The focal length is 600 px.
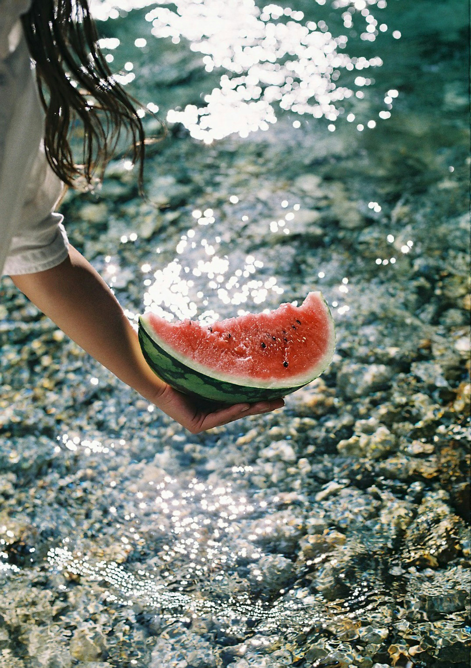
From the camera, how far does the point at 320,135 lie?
12.1 ft

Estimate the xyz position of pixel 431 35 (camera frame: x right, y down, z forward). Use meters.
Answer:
(1.49, -2.27, 4.52)

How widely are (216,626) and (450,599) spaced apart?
697mm

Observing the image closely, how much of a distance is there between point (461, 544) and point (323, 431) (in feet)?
2.06

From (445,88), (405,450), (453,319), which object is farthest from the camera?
(445,88)

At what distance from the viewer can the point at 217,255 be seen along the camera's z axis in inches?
117

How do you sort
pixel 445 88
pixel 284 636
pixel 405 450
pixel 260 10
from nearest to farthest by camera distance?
pixel 284 636 < pixel 405 450 < pixel 445 88 < pixel 260 10

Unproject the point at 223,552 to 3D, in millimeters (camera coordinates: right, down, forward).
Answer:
(-40, 716, 1951)

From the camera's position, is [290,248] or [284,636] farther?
[290,248]

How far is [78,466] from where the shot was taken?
7.18ft

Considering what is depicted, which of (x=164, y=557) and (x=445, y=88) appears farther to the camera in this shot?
(x=445, y=88)

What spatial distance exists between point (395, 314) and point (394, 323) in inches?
2.4

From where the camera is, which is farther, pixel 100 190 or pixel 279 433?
pixel 100 190

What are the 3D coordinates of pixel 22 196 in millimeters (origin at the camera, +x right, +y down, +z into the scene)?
(-366, -236, 1022)

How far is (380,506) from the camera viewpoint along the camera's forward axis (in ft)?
6.75

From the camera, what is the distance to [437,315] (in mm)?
2691

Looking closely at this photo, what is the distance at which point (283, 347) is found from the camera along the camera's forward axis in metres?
1.84

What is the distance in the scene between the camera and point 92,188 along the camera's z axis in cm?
222

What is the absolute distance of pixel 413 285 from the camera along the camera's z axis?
9.25ft

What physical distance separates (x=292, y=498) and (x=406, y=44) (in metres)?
3.73

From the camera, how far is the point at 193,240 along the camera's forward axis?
3049mm

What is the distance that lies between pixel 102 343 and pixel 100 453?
830 millimetres

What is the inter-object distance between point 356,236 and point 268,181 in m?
0.65
